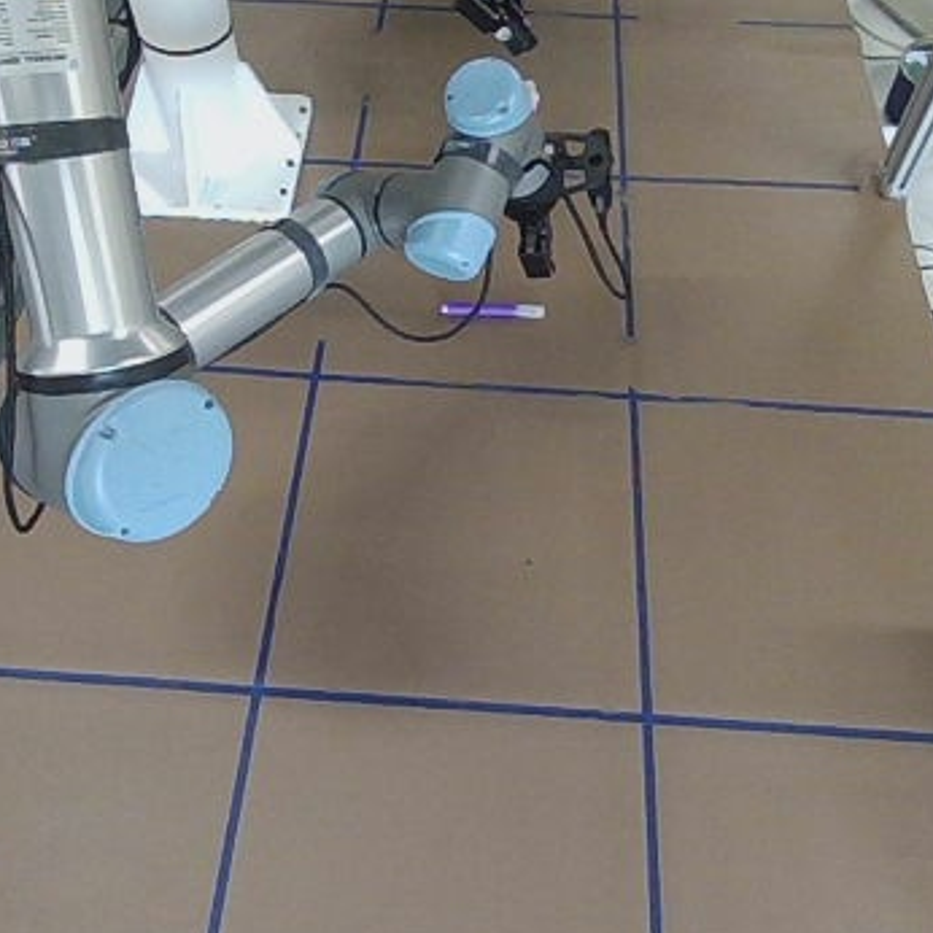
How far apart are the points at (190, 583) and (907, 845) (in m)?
0.763
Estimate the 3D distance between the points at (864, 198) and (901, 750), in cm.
80.3
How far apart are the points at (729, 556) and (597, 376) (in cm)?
28.4
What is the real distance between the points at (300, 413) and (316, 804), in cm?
46.3
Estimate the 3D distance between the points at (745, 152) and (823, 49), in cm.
29.7
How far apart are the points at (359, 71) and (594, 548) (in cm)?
91.4
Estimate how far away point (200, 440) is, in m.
0.692
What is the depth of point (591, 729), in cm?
100.0
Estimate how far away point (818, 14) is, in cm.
170.0
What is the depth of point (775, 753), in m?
0.984
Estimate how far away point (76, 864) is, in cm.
93.0
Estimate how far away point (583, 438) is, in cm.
120.0
